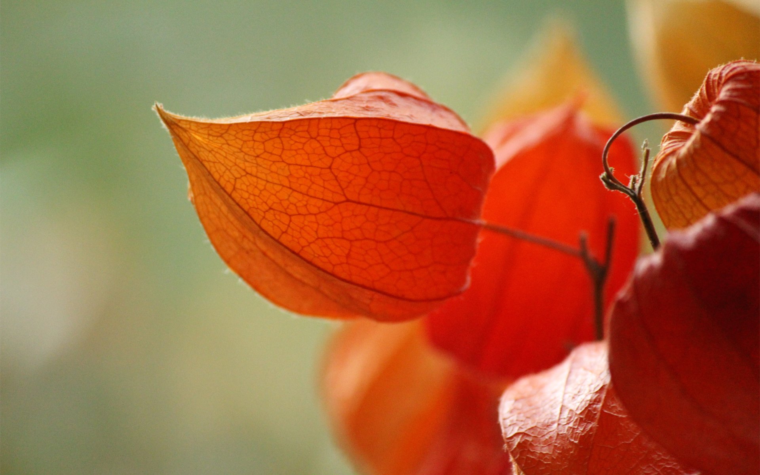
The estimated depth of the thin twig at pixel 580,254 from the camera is 189 mm.
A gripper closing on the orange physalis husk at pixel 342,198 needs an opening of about 42 mm.
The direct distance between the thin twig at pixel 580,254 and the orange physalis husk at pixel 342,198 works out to 50 mm.
